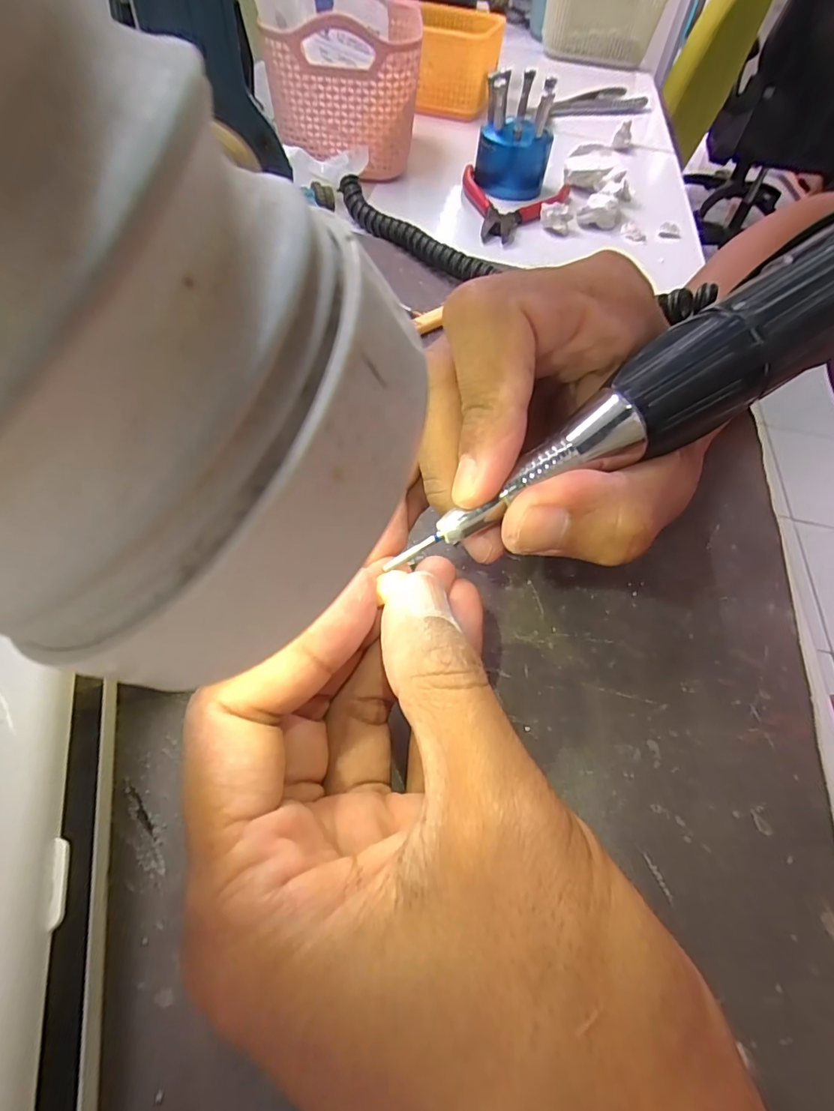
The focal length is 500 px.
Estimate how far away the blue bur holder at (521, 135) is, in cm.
39.6
